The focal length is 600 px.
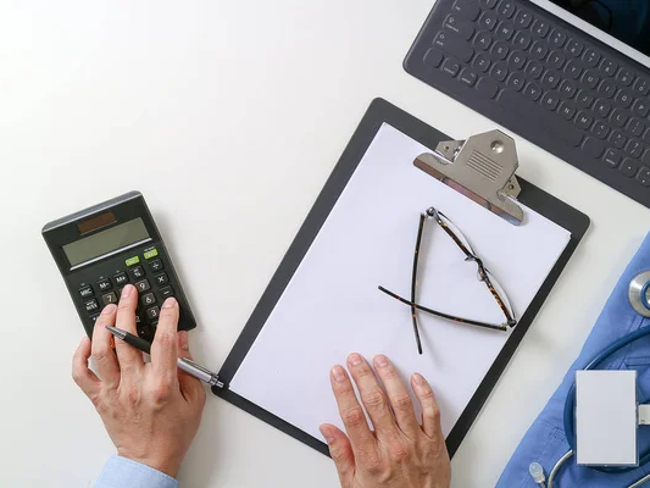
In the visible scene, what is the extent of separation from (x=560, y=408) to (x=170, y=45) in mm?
620

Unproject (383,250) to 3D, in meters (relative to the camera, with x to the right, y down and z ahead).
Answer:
(0.07, 0.01, 0.68)

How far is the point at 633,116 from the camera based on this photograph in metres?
0.70

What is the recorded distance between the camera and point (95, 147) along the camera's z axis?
2.23 feet

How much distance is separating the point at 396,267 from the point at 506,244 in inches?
5.1

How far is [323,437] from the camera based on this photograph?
2.29 feet

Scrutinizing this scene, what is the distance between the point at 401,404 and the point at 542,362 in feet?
0.60

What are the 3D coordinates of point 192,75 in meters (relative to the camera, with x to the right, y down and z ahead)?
(-0.15, -0.19, 0.68)

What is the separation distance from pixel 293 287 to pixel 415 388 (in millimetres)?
182

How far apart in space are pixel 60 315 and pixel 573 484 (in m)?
0.63

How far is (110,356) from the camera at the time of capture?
0.67 meters

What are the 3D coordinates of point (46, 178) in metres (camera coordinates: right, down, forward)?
(-0.32, -0.07, 0.68)

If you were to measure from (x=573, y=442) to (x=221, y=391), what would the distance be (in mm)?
408

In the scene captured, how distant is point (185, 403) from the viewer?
0.68 meters

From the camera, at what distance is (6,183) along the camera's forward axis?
2.23 ft

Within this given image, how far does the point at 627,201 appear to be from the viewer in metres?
0.71

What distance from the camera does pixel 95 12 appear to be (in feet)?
2.22

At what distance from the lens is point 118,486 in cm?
66
